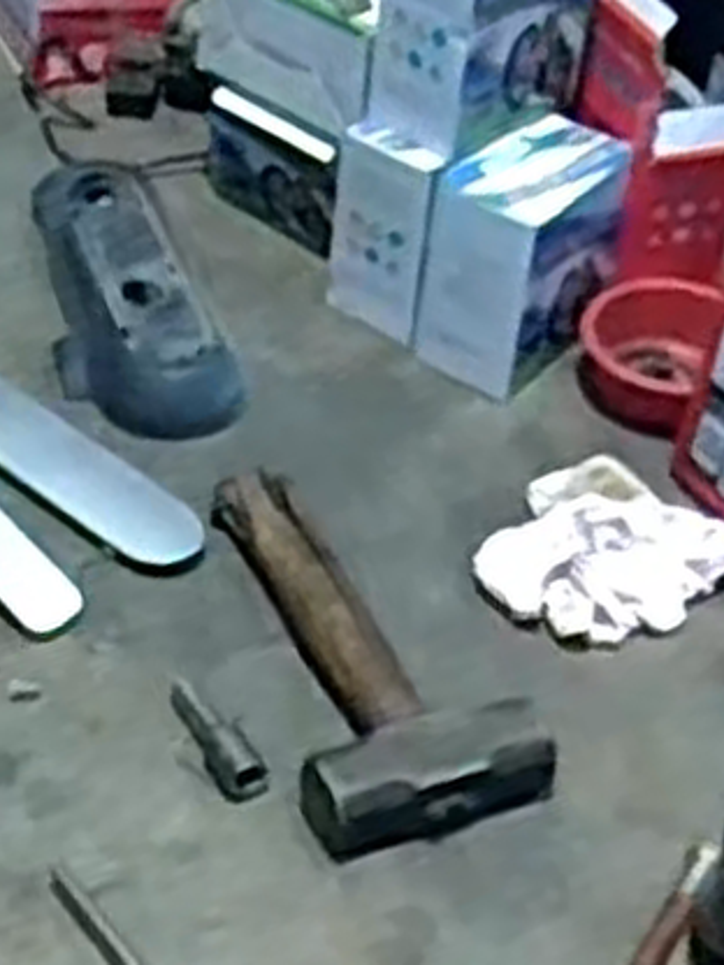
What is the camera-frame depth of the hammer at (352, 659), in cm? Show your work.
Opposite edges: (258, 470), (372, 851)
Physical span across the view ≈ 21.7 cm
Apparent span = √((372 - 258)² + (851 - 470)²) = 398 px
Focal length ≈ 1700 px
Depth = focal length × physical span / apparent span = 1700 × 21.7 / 398 = 92.7 cm
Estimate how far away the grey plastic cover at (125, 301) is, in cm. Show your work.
Opposite edges: (51, 170), (190, 439)
Physical span across the view ≈ 21.0 cm
Apparent span = √((190 - 51)² + (439 - 170)²) = 303 px
Depth = focal length × physical span / apparent span = 1700 × 21.0 / 303 = 117.8 cm
